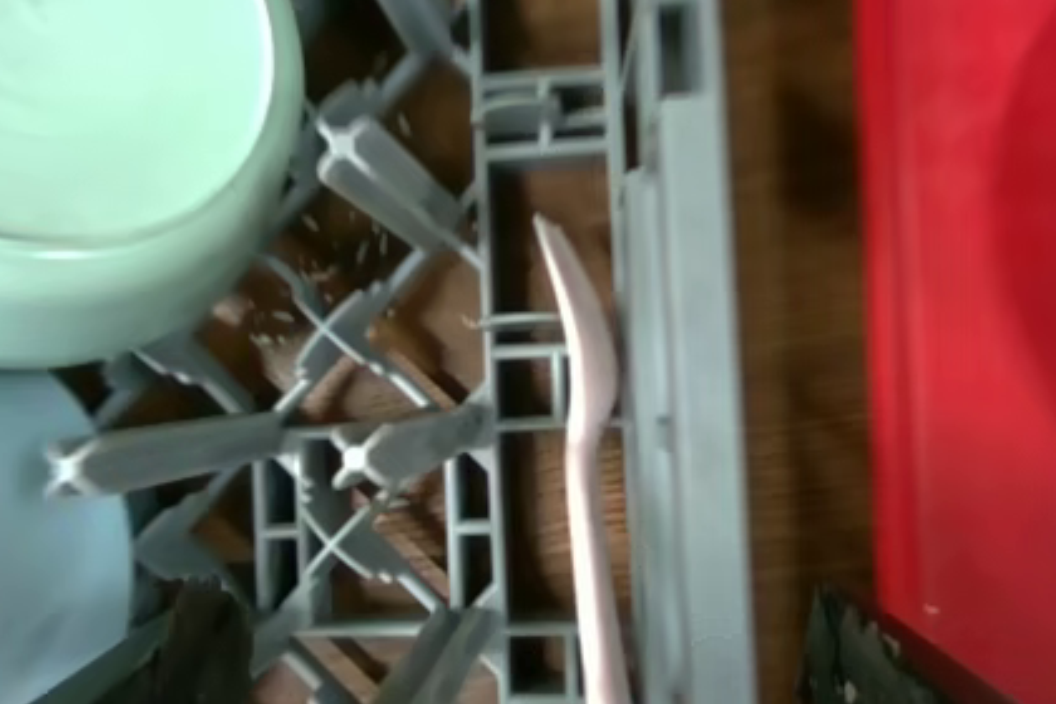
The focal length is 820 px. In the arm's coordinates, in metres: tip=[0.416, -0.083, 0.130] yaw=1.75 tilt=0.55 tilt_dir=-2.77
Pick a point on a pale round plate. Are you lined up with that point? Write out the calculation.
Pale round plate: pixel (13, 51)
Going straight down, the gripper lands at: (577, 524)
Error right in the picture ≈ -0.090 m
Error up in the picture ≈ 0.086 m
Picture right, in the arm's axes = (cos(yaw), sin(yaw)) = (cos(1.75), sin(1.75)) = (-0.178, 0.984)
Picture up, in the arm's axes = (-sin(yaw), cos(yaw)) = (-0.984, -0.178)
Move = error right × picture right + error up × picture up = -0.090 × (-0.178, 0.984) + 0.086 × (-0.984, -0.178) = (-0.069, -0.104) m
New position = tip + move = (0.416, -0.083) + (-0.069, -0.104) = (0.347, -0.187) m
Length of the move = √((-0.069)² + (-0.104)²) = 0.125 m
Lined up (within 0.02 m)? 0.125 ≥ 0.02, so no
